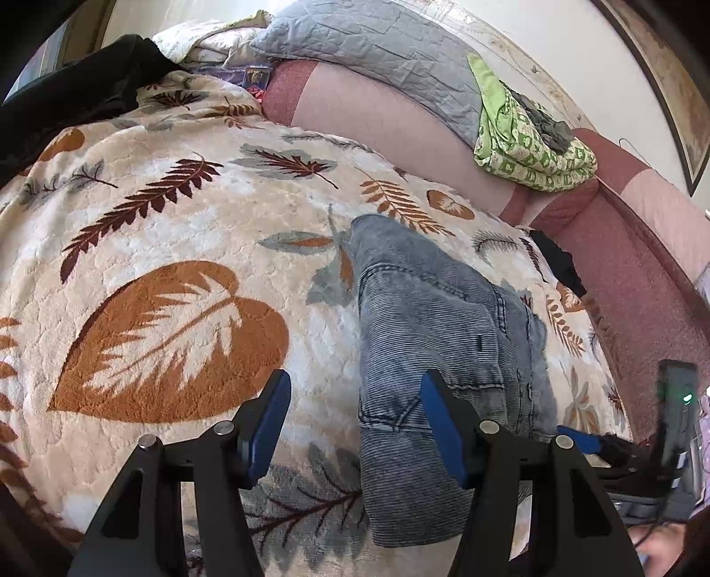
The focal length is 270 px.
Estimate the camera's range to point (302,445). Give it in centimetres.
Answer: 13 centimetres
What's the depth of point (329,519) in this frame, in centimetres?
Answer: 11 centimetres
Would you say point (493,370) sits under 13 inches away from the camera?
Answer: yes
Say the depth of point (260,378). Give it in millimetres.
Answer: 142 millimetres
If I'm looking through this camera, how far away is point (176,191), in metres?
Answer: 0.21 metres
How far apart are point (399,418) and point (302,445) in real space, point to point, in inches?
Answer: 2 inches
